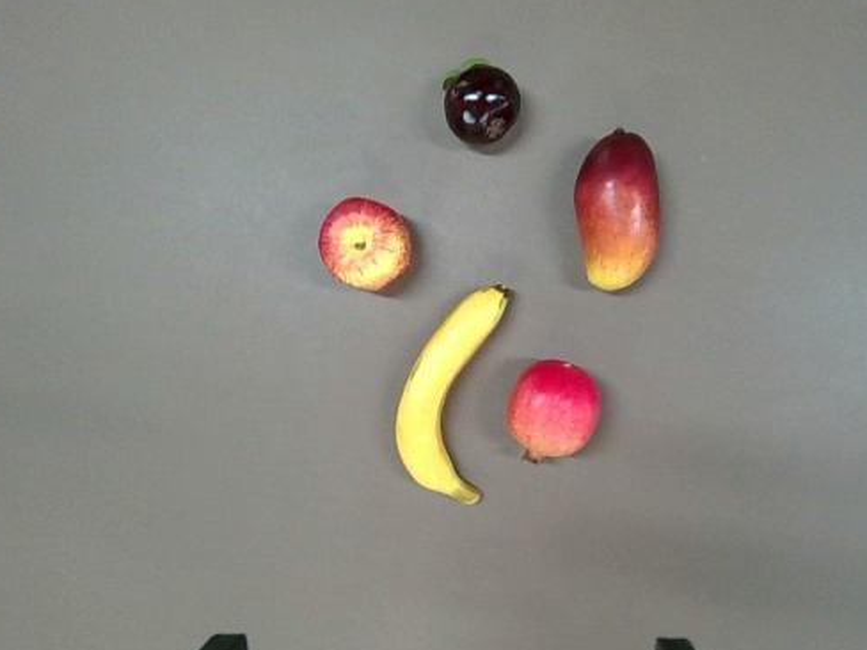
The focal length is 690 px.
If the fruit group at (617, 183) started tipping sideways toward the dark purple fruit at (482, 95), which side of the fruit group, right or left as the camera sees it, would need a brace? Left
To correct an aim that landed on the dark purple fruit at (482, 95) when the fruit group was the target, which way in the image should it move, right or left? Right
